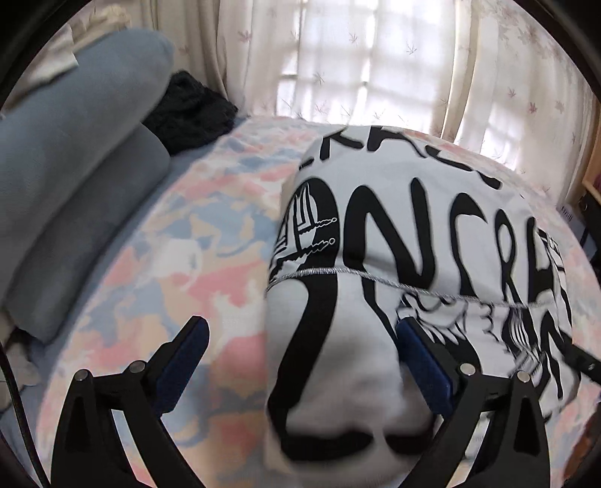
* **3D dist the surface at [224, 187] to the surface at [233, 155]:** 146 mm
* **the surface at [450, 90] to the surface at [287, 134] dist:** 685 mm
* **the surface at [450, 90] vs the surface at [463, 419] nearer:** the surface at [463, 419]
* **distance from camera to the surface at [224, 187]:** 436 mm
